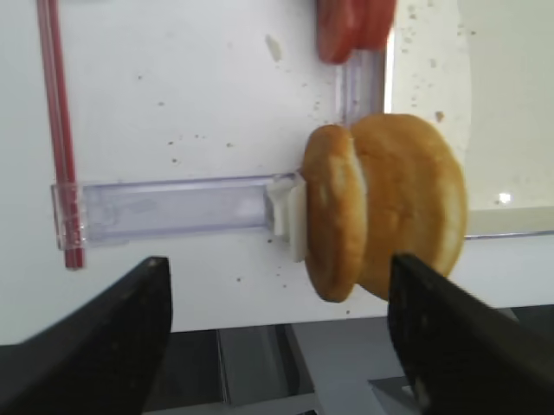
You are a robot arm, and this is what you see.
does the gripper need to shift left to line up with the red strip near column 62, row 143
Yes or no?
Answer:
Yes
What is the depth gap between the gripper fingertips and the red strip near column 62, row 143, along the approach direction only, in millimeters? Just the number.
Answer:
136
